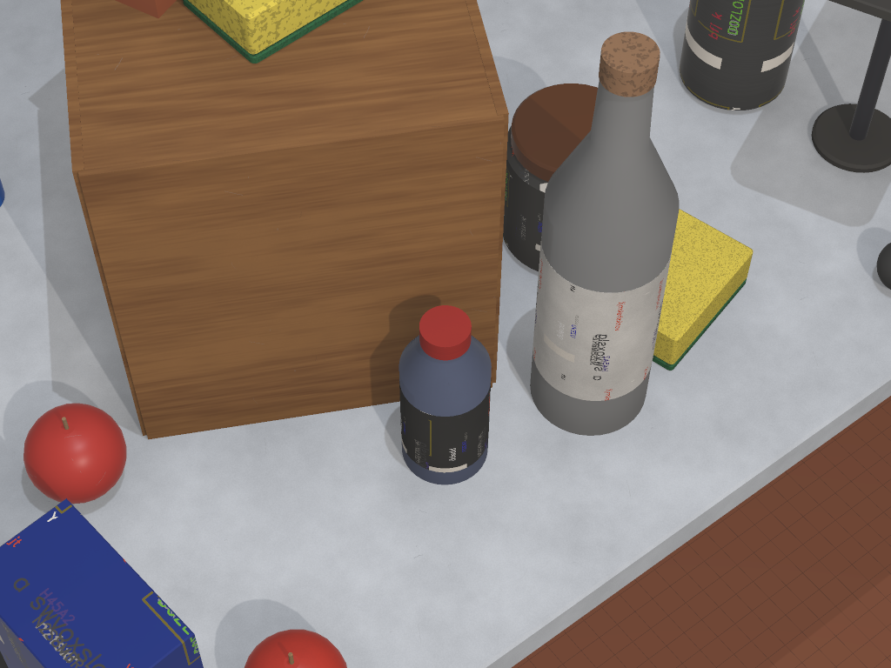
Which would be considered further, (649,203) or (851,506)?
(851,506)

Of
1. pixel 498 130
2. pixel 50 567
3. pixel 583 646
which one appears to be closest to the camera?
pixel 50 567

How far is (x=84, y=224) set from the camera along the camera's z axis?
1166mm

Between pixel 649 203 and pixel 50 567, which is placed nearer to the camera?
pixel 50 567

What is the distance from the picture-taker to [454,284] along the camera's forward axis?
989mm

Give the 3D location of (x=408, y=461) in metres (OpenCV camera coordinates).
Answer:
(-0.023, 0.080, 1.042)

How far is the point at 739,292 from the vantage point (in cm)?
113.2

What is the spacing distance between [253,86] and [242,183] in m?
0.055

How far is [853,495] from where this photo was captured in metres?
1.735

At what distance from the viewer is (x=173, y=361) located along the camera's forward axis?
999 millimetres

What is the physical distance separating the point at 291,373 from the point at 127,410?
0.120 metres

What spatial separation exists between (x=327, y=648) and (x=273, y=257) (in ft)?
0.726

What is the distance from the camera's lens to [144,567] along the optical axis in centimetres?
100.6

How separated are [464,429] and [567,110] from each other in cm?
23.3

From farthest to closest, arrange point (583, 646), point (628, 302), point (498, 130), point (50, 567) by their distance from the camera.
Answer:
point (583, 646), point (628, 302), point (498, 130), point (50, 567)

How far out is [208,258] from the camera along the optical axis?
928mm

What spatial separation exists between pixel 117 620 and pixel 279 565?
22.1cm

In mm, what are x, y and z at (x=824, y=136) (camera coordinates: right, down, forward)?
(276, -143, 1206)

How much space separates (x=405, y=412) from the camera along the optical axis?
1.000m

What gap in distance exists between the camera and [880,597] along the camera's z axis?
5.460 ft

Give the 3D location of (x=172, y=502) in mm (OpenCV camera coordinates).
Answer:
(-170, 105, 1033)

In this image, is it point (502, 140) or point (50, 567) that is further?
point (502, 140)

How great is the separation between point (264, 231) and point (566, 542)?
27.3cm
